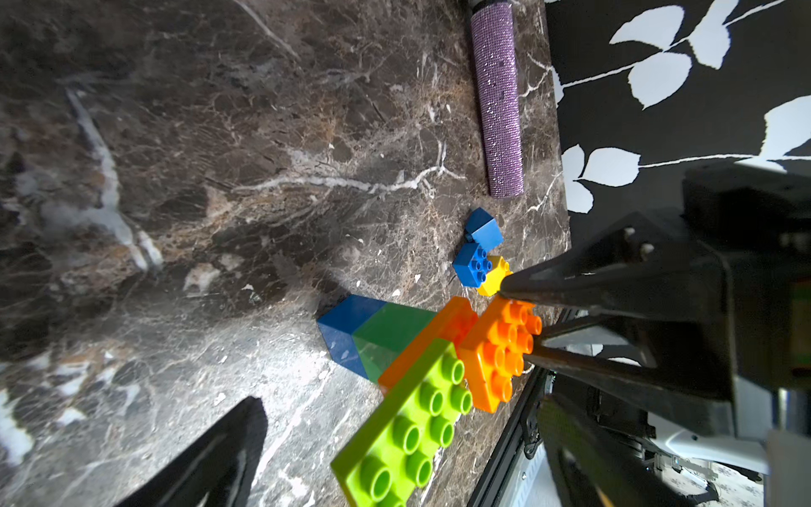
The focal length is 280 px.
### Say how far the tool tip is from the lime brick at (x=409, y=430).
0.5 in.

